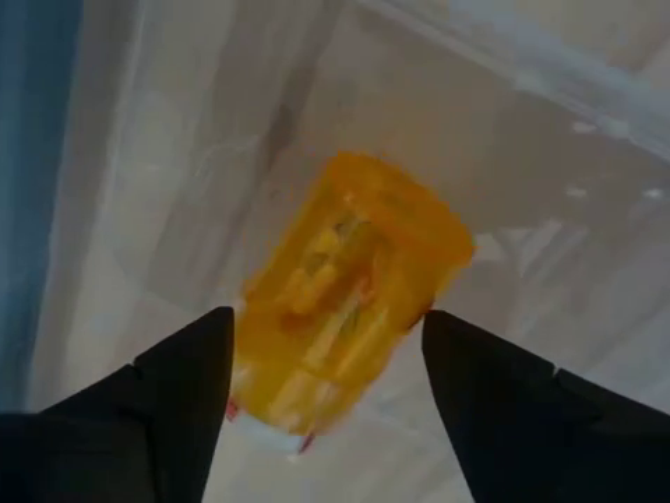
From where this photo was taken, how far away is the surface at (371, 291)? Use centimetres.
I'd say 10.6 cm.
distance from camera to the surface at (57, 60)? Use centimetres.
12.0 cm.
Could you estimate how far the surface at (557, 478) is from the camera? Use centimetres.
About 6.4 cm.
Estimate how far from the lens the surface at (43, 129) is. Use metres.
0.130 m from the camera.
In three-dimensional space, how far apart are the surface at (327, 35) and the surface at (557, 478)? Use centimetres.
I'd say 9.9 cm.
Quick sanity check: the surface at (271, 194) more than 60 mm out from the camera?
Yes
